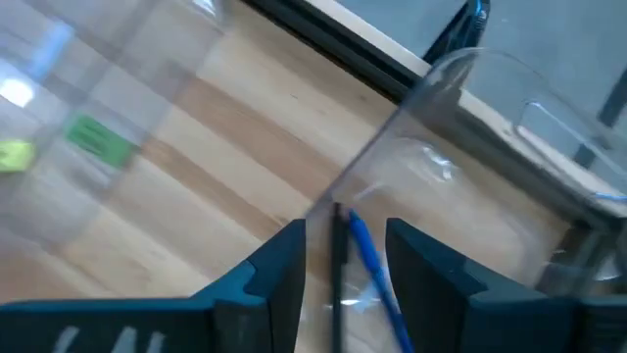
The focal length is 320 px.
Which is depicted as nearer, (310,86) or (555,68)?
(310,86)

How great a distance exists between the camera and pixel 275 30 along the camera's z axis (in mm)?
249

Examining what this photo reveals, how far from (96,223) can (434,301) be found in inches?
9.54

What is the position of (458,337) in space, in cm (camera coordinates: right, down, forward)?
(2.8, 3.2, 6.3)

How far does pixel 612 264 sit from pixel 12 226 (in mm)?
432

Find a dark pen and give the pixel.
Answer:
[337, 265]

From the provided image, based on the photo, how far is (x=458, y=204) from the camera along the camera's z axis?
24.4 cm

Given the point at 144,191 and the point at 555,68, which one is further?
the point at 555,68

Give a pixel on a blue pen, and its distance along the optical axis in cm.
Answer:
[377,279], 22.6 cm

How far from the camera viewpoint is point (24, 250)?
8.70 inches

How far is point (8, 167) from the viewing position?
0.218m

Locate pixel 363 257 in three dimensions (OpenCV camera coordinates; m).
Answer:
(0.032, 0.057, 0.225)

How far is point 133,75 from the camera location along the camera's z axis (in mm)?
239

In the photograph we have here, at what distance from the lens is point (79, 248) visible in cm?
22.4

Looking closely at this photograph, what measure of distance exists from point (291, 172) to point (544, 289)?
8.21 inches

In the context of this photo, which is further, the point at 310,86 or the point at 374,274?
the point at 310,86

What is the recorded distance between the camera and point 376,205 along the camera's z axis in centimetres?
24.0

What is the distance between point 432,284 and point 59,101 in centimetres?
28.4

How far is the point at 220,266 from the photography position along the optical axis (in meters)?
0.229
